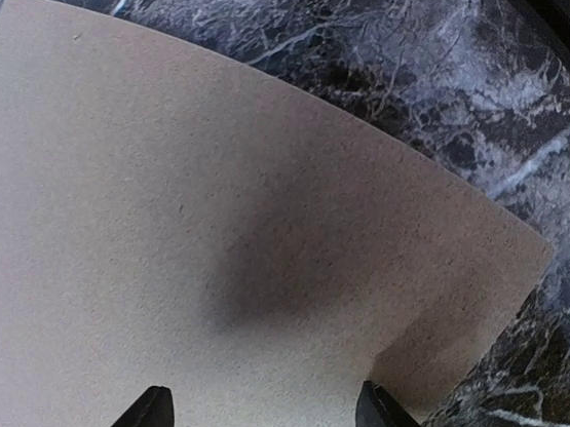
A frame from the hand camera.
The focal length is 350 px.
Looking at this photo, would you say pixel (77, 187) is nearer to the camera than pixel (201, 53)?
A. No
B. Yes
Answer: A. No
Need to know the nearer one: pixel (100, 64) or pixel (65, 416).
A. pixel (65, 416)
B. pixel (100, 64)
Answer: B. pixel (100, 64)
Depth of pixel (253, 117) from the viewer?
A. 44 cm
B. 21 cm
C. 10 cm
Answer: C. 10 cm
Is pixel (107, 3) in excess of 20 cm from the lens?
A. Yes
B. No
Answer: B. No
